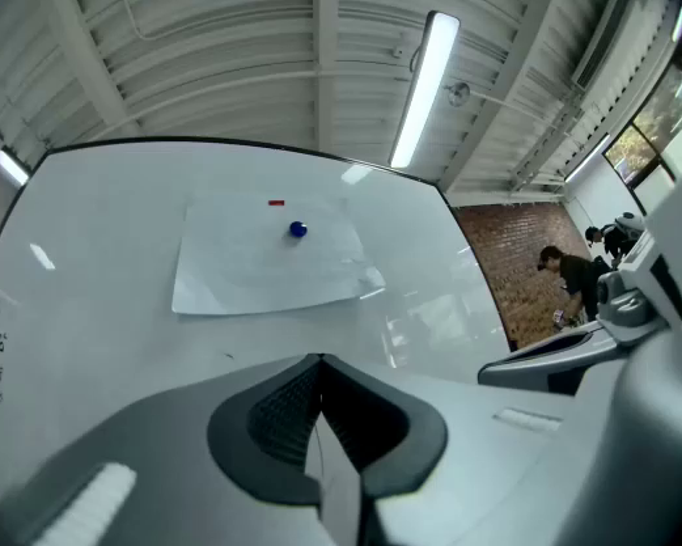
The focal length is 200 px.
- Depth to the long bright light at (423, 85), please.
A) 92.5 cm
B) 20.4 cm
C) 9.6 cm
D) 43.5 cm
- A)
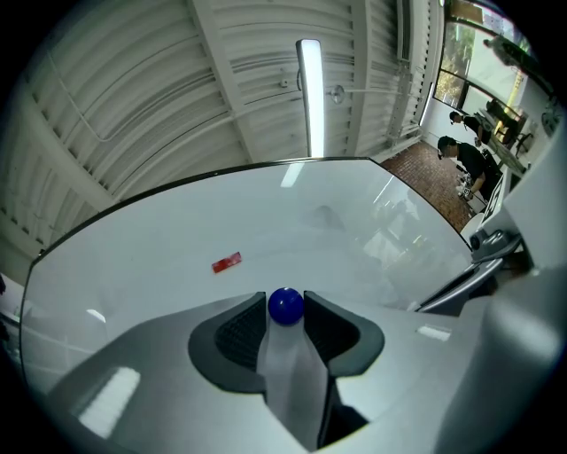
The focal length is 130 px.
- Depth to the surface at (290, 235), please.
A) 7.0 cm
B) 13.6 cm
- B)
